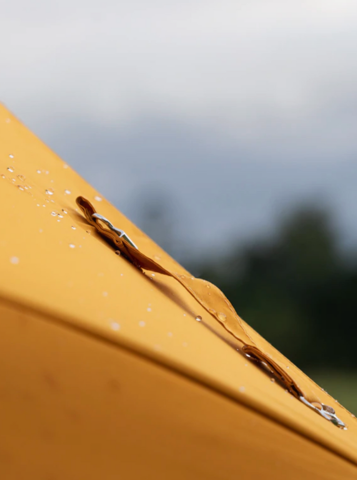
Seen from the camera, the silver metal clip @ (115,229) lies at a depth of 0.40 meters.
